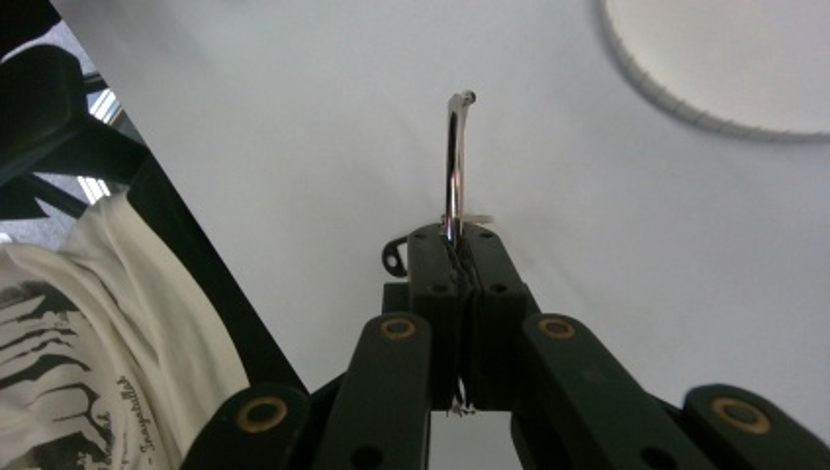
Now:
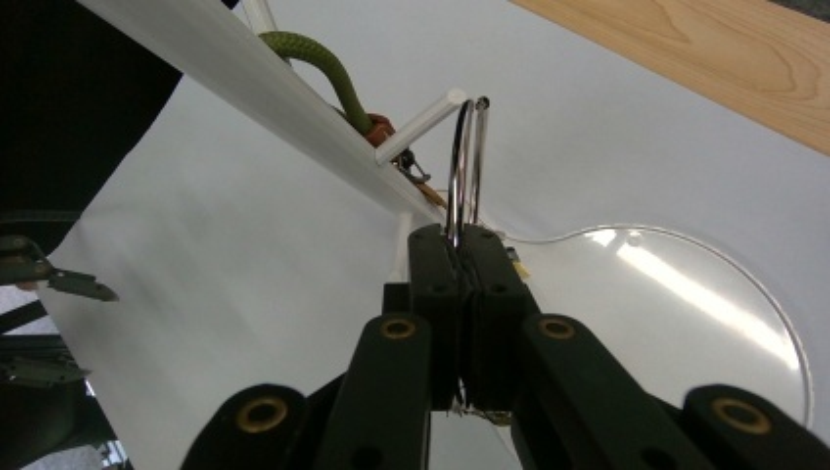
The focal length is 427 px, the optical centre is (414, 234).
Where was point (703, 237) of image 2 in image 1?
out of view
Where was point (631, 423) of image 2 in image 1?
on the gripper
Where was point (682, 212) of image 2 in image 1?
out of view
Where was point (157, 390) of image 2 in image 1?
[166, 48]
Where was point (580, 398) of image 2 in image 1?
on the gripper
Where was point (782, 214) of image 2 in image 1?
out of view
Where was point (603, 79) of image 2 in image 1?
out of view
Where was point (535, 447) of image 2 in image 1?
on the gripper
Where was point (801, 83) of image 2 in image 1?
out of view
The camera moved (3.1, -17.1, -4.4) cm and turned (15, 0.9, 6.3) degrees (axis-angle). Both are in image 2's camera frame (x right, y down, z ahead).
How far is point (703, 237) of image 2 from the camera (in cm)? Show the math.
Same point in image 1: out of view, so can't triangulate
Depth ≈ 25.2 cm
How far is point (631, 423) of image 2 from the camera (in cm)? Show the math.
Same point in image 1: it moves with the camera, so can't triangulate
Depth ≈ 5.0 cm
